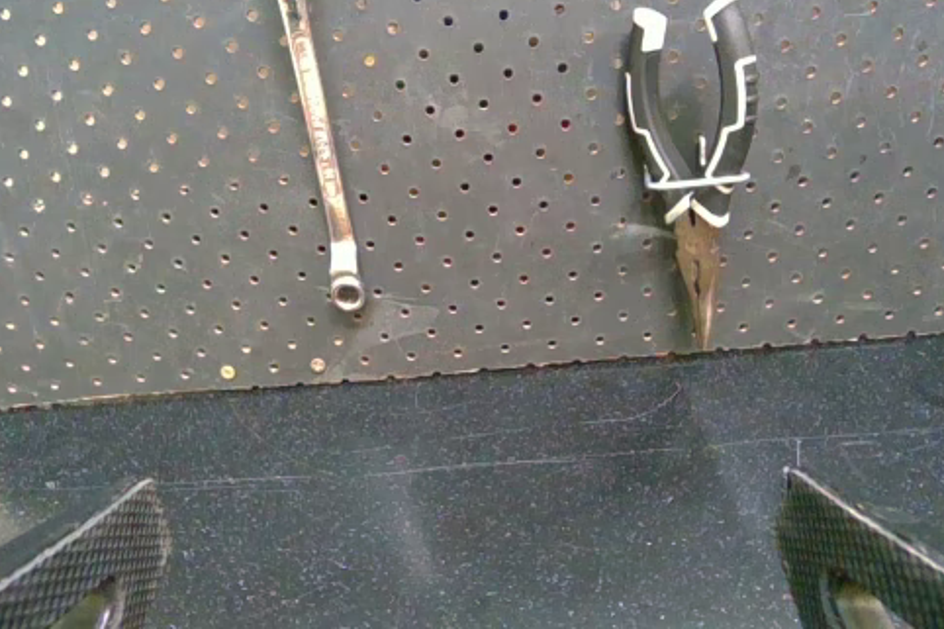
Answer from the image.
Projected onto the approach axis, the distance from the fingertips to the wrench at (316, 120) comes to 0.225 metres.
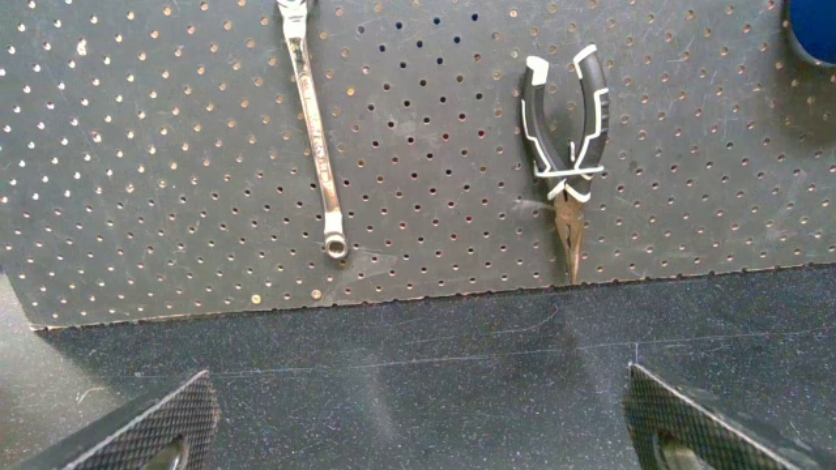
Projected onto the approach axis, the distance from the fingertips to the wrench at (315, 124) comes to 0.225 metres.
